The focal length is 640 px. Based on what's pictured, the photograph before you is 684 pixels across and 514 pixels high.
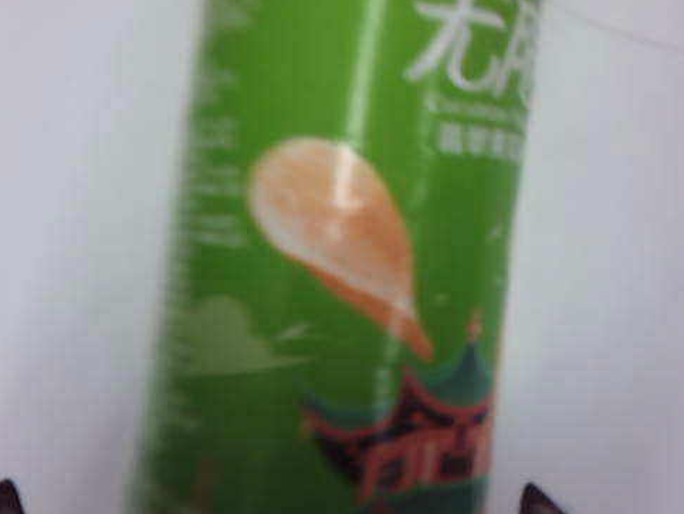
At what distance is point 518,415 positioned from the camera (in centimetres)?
16.1

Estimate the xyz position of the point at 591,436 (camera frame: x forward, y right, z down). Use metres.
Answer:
(0.159, 0.060, 0.043)

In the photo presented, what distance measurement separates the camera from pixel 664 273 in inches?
6.31

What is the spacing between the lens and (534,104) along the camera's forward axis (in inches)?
6.52

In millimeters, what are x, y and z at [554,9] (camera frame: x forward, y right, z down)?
(167, 55, -64)

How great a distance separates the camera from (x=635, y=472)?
0.16 metres

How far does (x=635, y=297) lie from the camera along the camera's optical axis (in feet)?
0.53

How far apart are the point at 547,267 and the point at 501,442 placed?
1.76 inches

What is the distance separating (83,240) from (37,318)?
0.02 m

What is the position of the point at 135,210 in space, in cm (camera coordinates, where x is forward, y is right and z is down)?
(17.3, -5.6, -1.2)

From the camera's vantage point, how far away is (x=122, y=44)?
0.18 metres

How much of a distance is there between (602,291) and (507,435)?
0.04 m

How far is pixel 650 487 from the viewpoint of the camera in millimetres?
157

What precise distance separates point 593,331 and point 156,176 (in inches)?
4.70

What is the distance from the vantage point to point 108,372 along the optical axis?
0.17 m

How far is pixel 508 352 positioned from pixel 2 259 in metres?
0.14

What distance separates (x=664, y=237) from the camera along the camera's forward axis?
16.1 cm

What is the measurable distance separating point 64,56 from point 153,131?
3.4 cm
